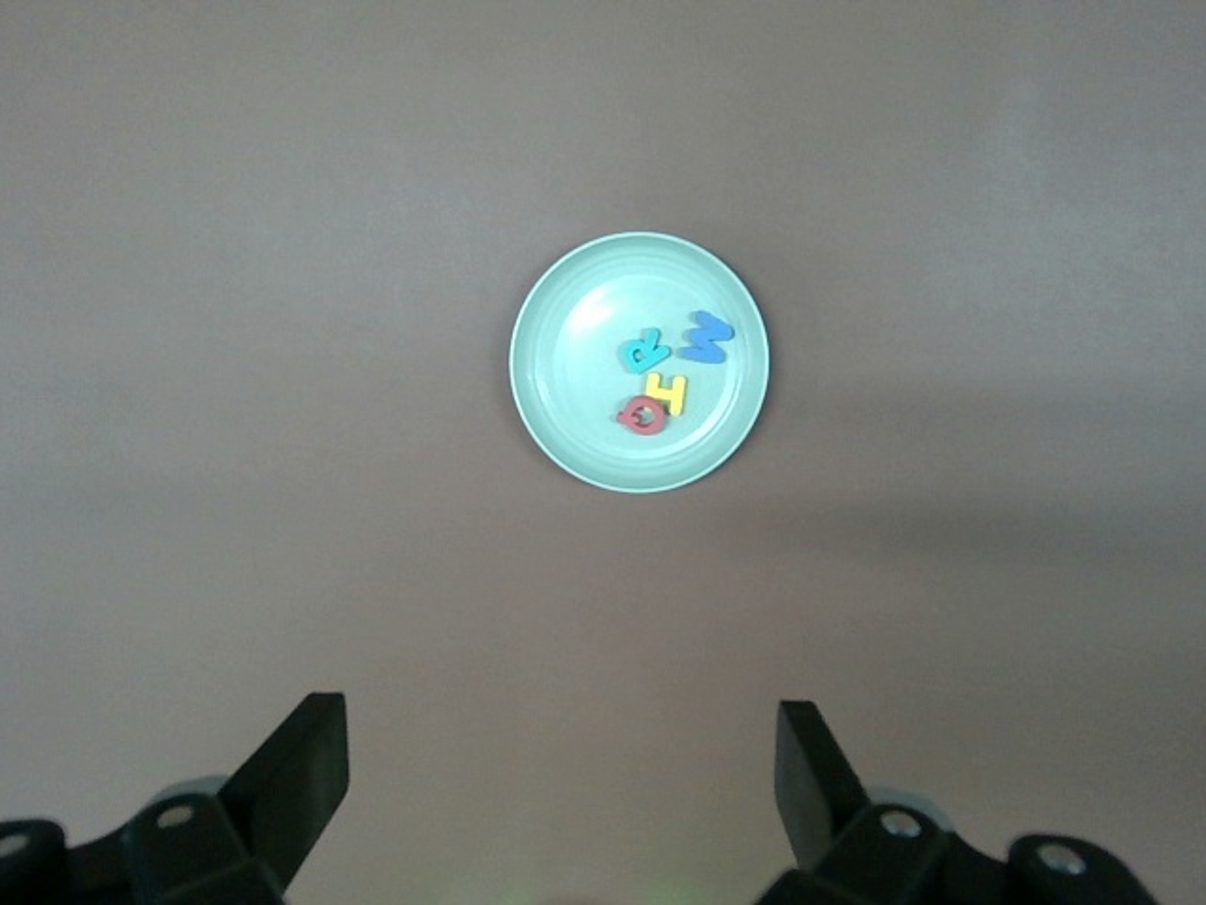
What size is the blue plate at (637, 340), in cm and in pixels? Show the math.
Physical size ≈ 19.8 cm
Edges: (638, 232), (638, 491)
Apparent size = 491 - 232 = 259 px
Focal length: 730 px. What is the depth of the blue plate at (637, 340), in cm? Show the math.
Distance from the camera = focal length * physical size / apparent size = 730 * 19.8 / 259 = 55.8 cm
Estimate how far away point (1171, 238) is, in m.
0.539
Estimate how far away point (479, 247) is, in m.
0.576
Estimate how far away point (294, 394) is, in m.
0.610
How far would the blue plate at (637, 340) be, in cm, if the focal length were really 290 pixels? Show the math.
Distance from the camera = focal length * physical size / apparent size = 290 * 19.8 / 259 = 22.2 cm
